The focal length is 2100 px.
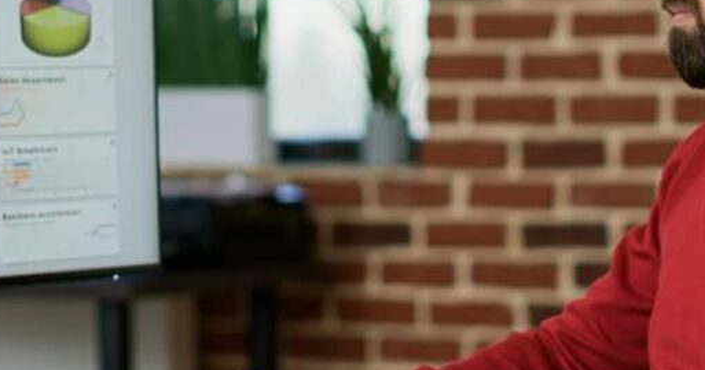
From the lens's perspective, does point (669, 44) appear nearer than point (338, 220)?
Yes

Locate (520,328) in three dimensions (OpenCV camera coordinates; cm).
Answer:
(30, 26, 382)

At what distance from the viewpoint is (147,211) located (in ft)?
7.37

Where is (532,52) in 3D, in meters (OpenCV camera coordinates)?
(0.32, -0.24, 3.78)

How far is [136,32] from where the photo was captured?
7.29 ft

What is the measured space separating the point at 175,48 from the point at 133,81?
80.5 inches

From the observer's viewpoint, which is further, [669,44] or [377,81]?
[377,81]

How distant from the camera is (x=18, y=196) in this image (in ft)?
7.06

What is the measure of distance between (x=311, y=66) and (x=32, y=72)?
216cm

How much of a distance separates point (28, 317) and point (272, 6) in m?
0.81

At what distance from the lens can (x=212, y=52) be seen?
424cm

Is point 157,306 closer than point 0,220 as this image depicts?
No

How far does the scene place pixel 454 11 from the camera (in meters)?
3.84

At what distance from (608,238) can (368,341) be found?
540 millimetres

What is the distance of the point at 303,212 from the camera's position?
13.0 ft

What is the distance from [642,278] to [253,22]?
2.14 meters

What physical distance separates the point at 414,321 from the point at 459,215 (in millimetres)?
228

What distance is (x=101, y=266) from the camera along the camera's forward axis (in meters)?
2.22

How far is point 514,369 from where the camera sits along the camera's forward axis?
2195mm

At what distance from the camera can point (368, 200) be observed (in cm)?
400

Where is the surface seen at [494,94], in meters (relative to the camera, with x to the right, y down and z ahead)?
(0.26, -0.16, 3.82)
